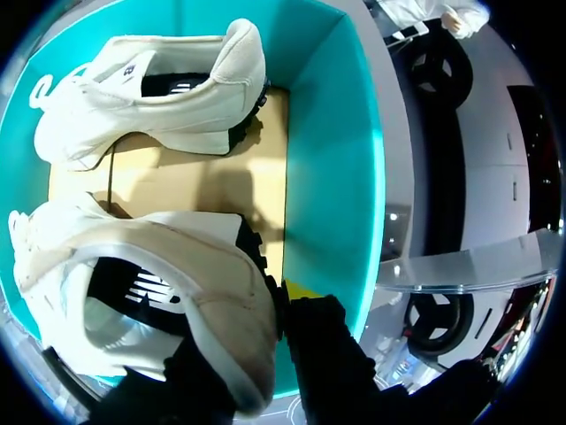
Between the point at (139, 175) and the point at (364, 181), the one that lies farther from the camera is the point at (139, 175).
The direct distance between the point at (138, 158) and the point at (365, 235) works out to 225 millimeters.
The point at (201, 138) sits 151 millimeters from the camera.
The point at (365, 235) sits 94 millimeters from the camera.
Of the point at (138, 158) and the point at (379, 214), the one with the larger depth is the point at (138, 158).
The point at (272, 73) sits 172 millimeters from the camera.
